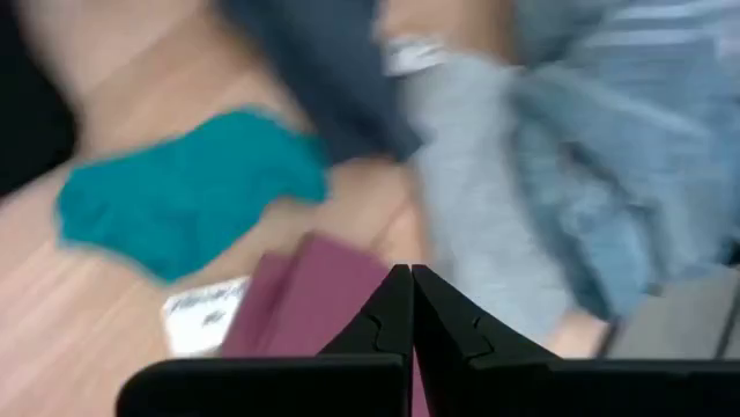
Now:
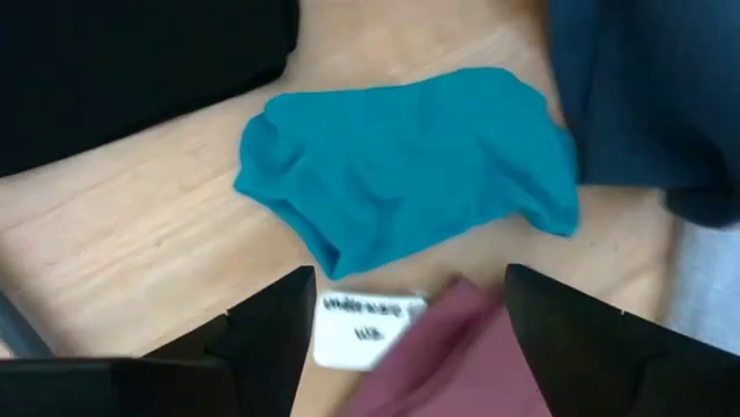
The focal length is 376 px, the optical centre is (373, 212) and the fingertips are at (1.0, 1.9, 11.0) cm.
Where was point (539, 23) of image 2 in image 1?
[275, 66]
